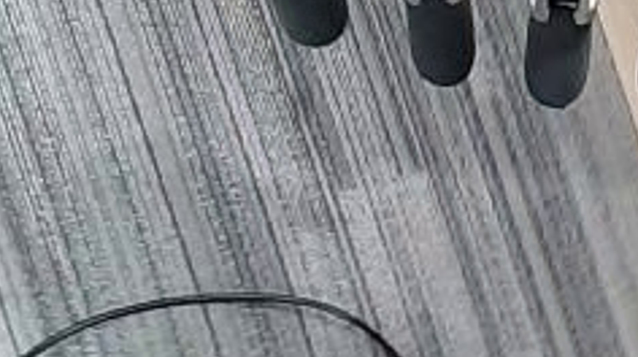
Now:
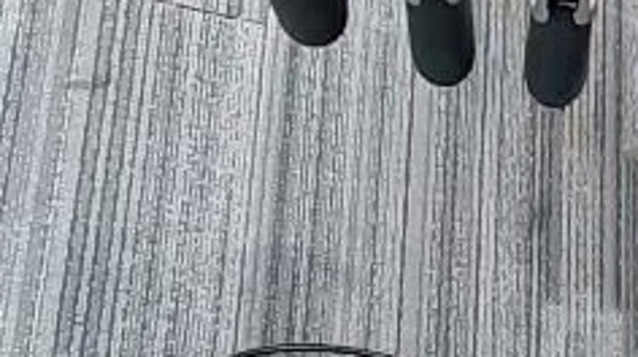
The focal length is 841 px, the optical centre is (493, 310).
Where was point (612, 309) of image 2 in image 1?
[416, 173]
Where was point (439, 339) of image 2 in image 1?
[240, 268]
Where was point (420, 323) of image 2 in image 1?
[213, 259]
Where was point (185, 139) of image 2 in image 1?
out of view
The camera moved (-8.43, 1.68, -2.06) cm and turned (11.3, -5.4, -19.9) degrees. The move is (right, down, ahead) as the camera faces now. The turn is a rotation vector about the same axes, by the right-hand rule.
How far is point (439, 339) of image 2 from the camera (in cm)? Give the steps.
Same point in image 1: (240, 268)
Lens distortion: small
With the camera's turn undone = (240, 268) rotated by (-11.3, 5.4, 19.9) degrees = (323, 362)
Disparity in x = 323 - 439 = -116 px
Pixels from centre = 323 - 493 = -170 px
Depth = (focal length * move right - pixels from centre * move ahead) / disparity = (841 * (-8.43) - (-170) * (-2.06)) / (-116) = (-7089.63 - 350.2) / (-116) = -7439.83 / (-116) = 64.1 cm
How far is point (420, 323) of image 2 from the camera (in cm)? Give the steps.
Same point in image 1: (213, 259)
Lens distortion: small
With the camera's turn undone = (213, 259) rotated by (-11.3, 5.4, 19.9) degrees = (303, 345)
Disparity in x = 303 - 420 = -117 px
Pixels from centre = 303 - 493 = -190 px
Depth = (focal length * move right - pixels from centre * move ahead) / disparity = (841 * (-8.43) - (-190) * (-2.06)) / (-117) = (-7089.63 - 391.4) / (-117) = -7481.03 / (-117) = 63.9 cm
